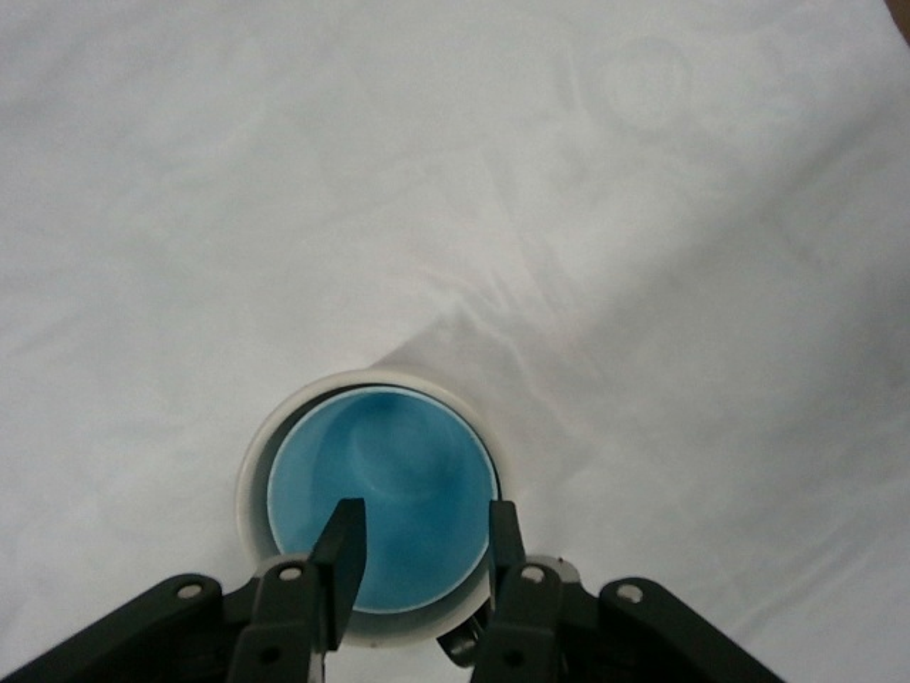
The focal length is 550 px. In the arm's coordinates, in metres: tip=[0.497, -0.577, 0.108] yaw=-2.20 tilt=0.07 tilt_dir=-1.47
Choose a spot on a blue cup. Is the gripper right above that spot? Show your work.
Blue cup: at (384, 491)
Where the gripper would land: (427, 479)
Error right in the picture ≈ -0.019 m
Error up in the picture ≈ -0.006 m
Picture right, in the arm's axes = (cos(yaw), sin(yaw)) = (cos(-2.20), sin(-2.20)) = (-0.589, -0.808)
Picture up, in the arm's axes = (-sin(yaw), cos(yaw)) = (0.808, -0.589)
Move = error right × picture right + error up × picture up = -0.019 × (-0.589, -0.808) + (-0.006) × (0.808, -0.589) = (0.006, 0.019) m
Goal = tip + move = (0.497, -0.577) + (0.006, 0.019) = (0.503, -0.558) m
Length of the move = √(0.006² + 0.019²) = 0.01992 m
Lined up (within 0.02 m)? 0.01992 < 0.02, so yes
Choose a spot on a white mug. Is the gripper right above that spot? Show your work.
White mug: at (256, 470)
Where the gripper would land: (427, 479)
Error right in the picture ≈ -0.056 m
Error up in the picture ≈ 0.022 m
Picture right, in the arm's axes = (cos(yaw), sin(yaw)) = (cos(-2.20), sin(-2.20)) = (-0.589, -0.808)
Picture up, in the arm's axes = (-sin(yaw), cos(yaw)) = (0.808, -0.589)
Move = error right × picture right + error up × picture up = -0.056 × (-0.589, -0.808) + 0.022 × (0.808, -0.589) = (0.051, 0.032) m
Goal = tip + move = (0.497, -0.577) + (0.051, 0.032) = (0.548, -0.545) m
Length of the move = √(0.051² + 0.032²) = 0.060 m
Lined up (within 0.02 m)? 0.060 ≥ 0.02, so no
